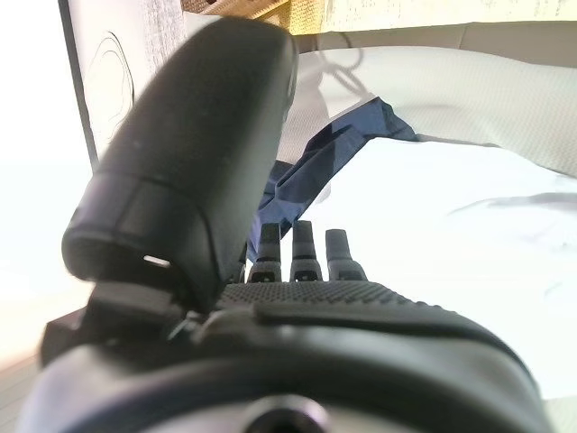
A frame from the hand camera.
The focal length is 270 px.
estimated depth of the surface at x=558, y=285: 21.8 centimeters
